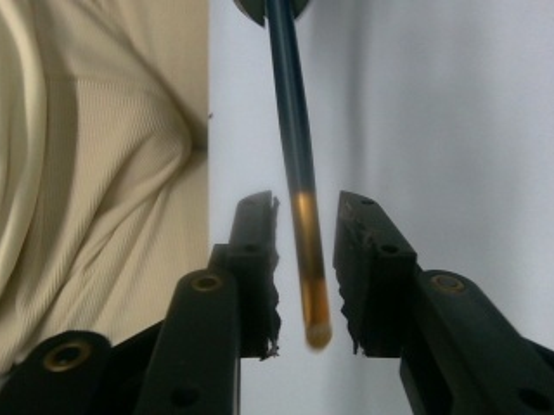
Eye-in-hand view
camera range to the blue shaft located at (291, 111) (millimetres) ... 88
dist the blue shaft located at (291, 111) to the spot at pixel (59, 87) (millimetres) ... 230
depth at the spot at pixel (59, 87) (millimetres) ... 251
